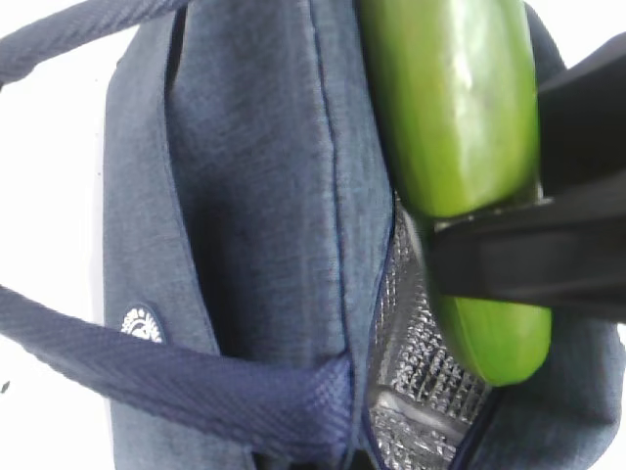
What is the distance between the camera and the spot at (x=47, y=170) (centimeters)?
27.8 centimeters.

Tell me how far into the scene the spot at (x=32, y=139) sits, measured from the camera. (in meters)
0.276 meters.

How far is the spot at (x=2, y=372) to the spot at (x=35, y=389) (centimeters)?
2.0 centimeters.

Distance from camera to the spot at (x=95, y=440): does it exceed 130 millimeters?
Yes.

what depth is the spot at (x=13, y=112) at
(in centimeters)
27.3 centimeters.

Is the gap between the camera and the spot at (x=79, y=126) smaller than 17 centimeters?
No.

